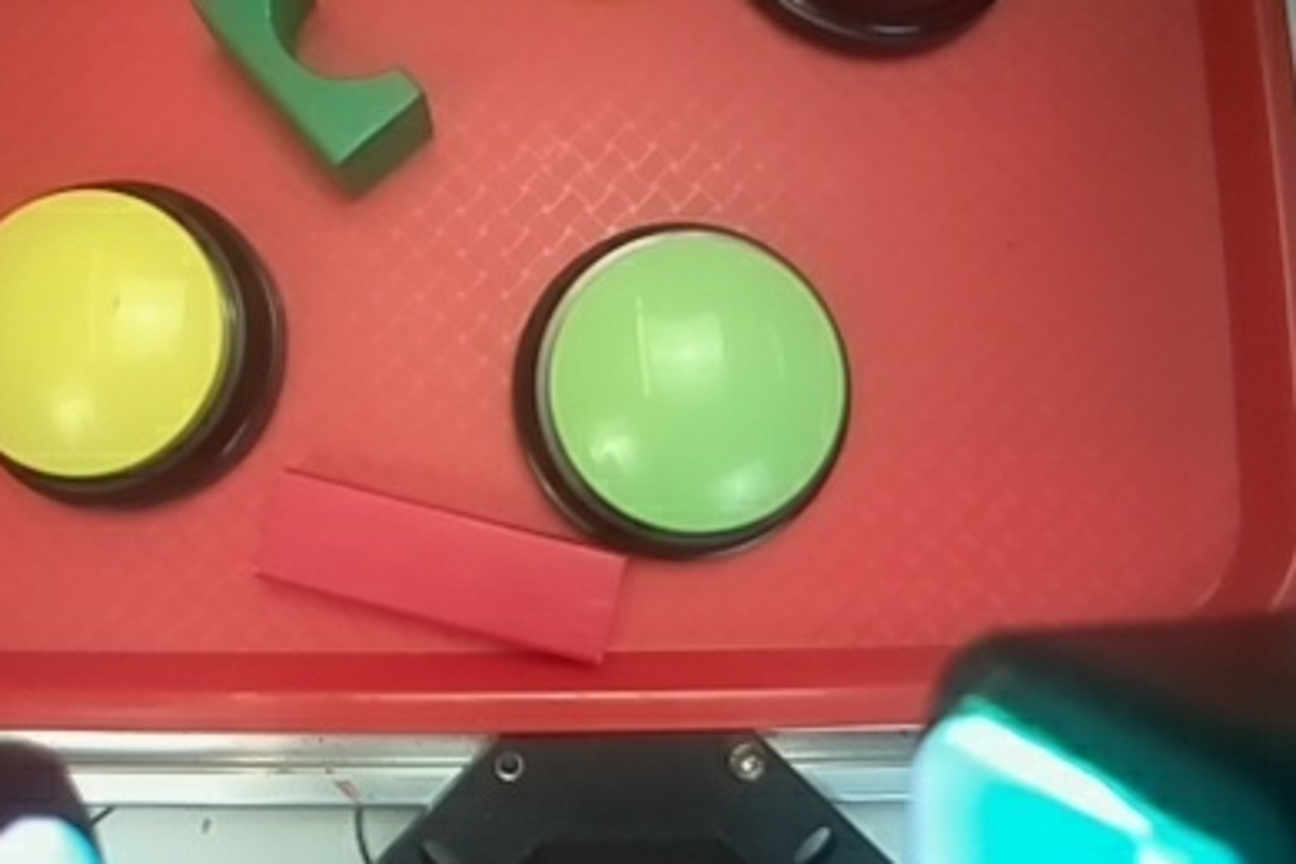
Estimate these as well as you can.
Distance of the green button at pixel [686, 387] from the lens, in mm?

Roughly 263 mm.

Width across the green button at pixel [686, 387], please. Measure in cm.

I'd estimate 7.5 cm.

